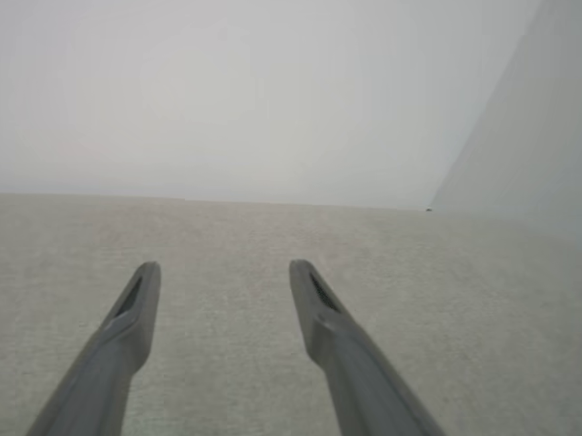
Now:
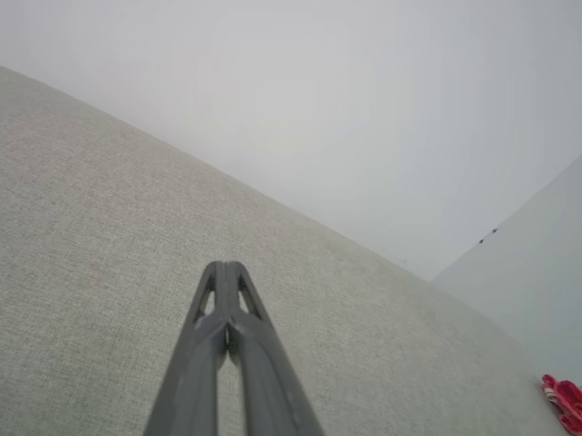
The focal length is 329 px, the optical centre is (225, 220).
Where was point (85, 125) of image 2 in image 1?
out of view
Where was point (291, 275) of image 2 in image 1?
[281, 333]
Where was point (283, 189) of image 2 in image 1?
[235, 179]
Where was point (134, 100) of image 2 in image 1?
[9, 157]
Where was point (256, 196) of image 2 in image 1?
[198, 219]
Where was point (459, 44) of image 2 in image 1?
out of view
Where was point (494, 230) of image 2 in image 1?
[477, 121]
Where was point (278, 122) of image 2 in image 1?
[193, 108]
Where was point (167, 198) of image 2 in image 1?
[58, 305]
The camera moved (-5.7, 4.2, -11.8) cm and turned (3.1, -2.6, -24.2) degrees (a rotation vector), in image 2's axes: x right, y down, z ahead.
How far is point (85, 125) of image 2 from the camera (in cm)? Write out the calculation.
In image 1: out of view, so can't triangulate
Estimated depth ≈ 38.8 cm
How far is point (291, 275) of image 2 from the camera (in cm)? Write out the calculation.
In image 1: (281, 333)
Lens distortion: small
With the camera's turn undone = (281, 333) rotated by (-3.1, 2.6, 24.2) degrees = (241, 370)
Parallax in y = 370 − 275 = 95 px
Pixels from centre = 370 − 220 = 150 px
Depth = (focal length × move down − pixels from centre × move ahead) / parallax = (329 × 4.2 − 150 × (-11.8)) / 95 = (1381.8 − (-1770)) / 95 = 3151.8 / 95 = 33.2 cm
